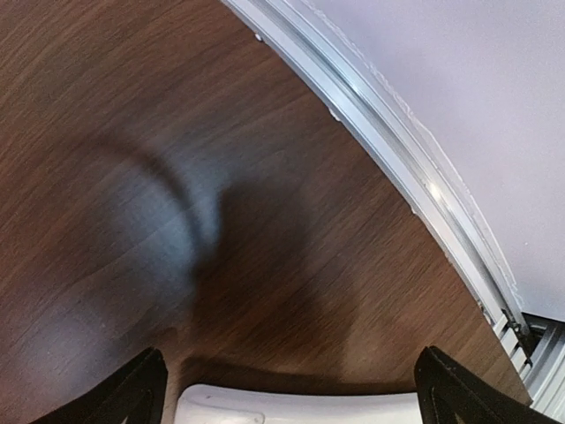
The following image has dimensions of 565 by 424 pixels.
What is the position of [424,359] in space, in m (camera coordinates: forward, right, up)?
(0.088, 0.048, -0.052)

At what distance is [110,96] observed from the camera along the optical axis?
0.113 metres

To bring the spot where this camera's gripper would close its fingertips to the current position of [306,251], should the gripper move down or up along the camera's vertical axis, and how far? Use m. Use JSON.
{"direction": "up", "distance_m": 0.037}

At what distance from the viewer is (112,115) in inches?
4.43

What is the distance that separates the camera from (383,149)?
142 millimetres

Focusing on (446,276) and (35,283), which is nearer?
(35,283)

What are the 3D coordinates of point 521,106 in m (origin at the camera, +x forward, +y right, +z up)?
(0.110, 0.116, 0.051)

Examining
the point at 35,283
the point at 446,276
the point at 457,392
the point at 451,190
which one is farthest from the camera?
the point at 451,190

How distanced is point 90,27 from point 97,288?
0.422 ft

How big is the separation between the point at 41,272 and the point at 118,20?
5.01 inches

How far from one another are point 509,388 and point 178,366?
0.730ft

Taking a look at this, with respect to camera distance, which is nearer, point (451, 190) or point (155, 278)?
point (155, 278)

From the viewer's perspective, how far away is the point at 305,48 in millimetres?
138

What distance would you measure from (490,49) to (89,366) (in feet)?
0.768

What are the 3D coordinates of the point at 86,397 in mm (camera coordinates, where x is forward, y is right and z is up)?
(56, -53, -49)

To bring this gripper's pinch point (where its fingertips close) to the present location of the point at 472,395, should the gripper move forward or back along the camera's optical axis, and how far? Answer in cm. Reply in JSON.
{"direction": "back", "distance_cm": 3.5}

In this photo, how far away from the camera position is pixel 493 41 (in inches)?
3.85

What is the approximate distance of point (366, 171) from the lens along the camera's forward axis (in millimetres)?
134

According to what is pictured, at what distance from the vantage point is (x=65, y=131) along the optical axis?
0.353 feet

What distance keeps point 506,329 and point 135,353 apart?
24.5cm

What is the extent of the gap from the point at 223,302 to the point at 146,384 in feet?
0.158

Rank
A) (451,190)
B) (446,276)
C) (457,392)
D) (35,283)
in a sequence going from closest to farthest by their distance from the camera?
1. (457,392)
2. (35,283)
3. (446,276)
4. (451,190)

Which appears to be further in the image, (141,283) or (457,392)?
(141,283)

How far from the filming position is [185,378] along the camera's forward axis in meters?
0.112

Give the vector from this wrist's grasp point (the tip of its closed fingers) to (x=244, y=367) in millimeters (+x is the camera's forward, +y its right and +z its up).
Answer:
(25, -20, -13)

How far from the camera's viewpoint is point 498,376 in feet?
0.482

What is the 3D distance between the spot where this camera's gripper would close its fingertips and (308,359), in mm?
34
